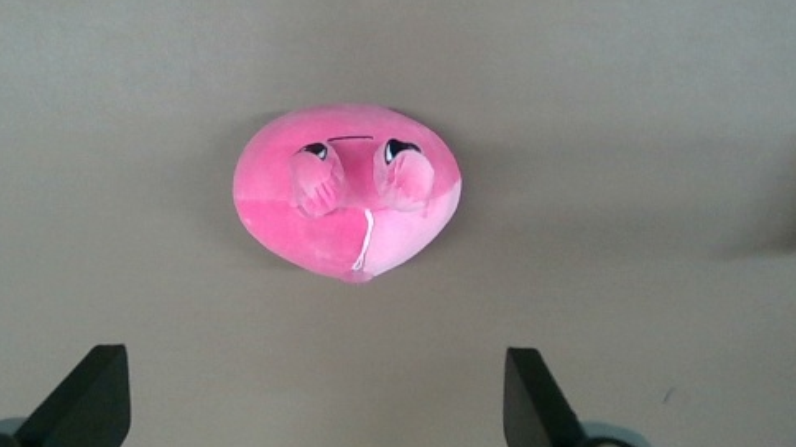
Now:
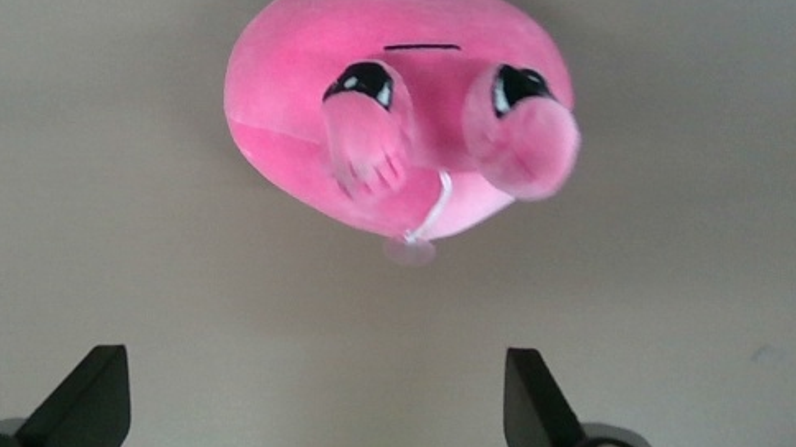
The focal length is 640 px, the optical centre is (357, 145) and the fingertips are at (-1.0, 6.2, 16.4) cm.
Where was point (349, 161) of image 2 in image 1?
[301, 187]
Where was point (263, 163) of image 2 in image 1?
[257, 227]
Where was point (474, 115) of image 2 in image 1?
[377, 168]
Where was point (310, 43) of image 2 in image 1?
[284, 141]
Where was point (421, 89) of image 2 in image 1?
[349, 160]
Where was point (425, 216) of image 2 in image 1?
[361, 246]
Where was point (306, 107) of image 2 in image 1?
[282, 178]
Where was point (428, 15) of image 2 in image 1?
[354, 121]
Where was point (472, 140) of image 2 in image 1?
[378, 184]
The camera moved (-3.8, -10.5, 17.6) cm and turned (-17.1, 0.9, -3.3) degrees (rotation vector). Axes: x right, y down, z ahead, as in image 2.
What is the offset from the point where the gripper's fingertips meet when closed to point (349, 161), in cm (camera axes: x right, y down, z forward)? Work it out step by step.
In image 1: (301, 187)
Lens distortion: small
Without the rotation = (301, 187) rotated by (17.1, -0.9, 3.3) degrees = (292, -11)
Parallax in y = -11 - 161 = -172 px
Pixels from centre = -11 - 145 = -156 px
Depth = (focal length · move down - pixels from centre · move ahead) / parallax = (640 · (-10.5) - (-156) · 17.6) / (-172) = (-6720 - (-2745.6)) / (-172) = -3974.4 / (-172) = 23.1 cm
Right of the camera = (x - centre x) · depth / focal length = (349 - 357) · 23.1 / 640 = -0.3 cm
Down from the camera = (y - centre y) · depth / focal length = (161 - 145) · 23.1 / 640 = 0.6 cm
Offset = (right, down, depth) - fingertips = (-0.3, 0.6, 23.1) - (-1.0, 6.2, 16.4) = (0.7, -5.6, 6.7) cm
Would the fingertips close on that exact spot? no
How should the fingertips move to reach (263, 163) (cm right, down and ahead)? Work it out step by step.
In image 1: (257, 227)
Lens distortion: small
Without the rotation = (257, 227) rotated by (17.1, -0.9, 3.3) degrees = (247, 28)
Parallax in y = 28 - 163 = -135 px
Pixels from centre = 28 - 145 = -117 px
Depth = (focal length · move down - pixels from centre · move ahead) / parallax = (640 · (-10.5) - (-117) · 17.6) / (-135) = (-6720 - (-2059.2)) / (-135) = -4660.8 / (-135) = 34.5 cm
Right of the camera = (x - centre x) · depth / focal length = (263 - 357) · 34.5 / 640 = -5.1 cm
Down from the camera = (y - centre y) · depth / focal length = (163 - 145) · 34.5 / 640 = 1.0 cm
Offset = (right, down, depth) - fingertips = (-5.1, 1.0, 34.5) - (-1.0, 6.2, 16.4) = (-4.1, -5.2, 18.1) cm
Would the fingertips close on that exact spot? no
